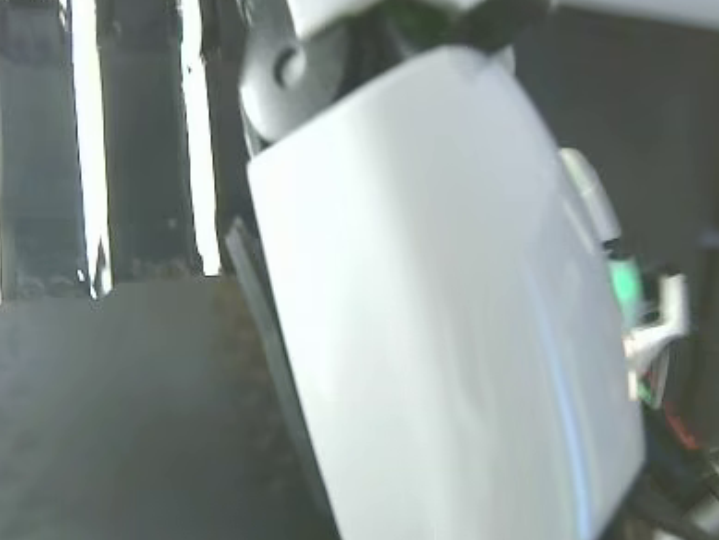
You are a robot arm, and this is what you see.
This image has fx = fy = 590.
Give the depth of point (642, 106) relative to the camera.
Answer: Roughly 0.808m
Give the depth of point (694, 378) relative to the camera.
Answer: Roughly 0.981m
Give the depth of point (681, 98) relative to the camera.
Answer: Roughly 0.812m
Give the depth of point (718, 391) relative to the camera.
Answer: Roughly 0.982m
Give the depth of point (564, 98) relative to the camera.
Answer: Roughly 0.790m
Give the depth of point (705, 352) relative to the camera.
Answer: Roughly 0.960m
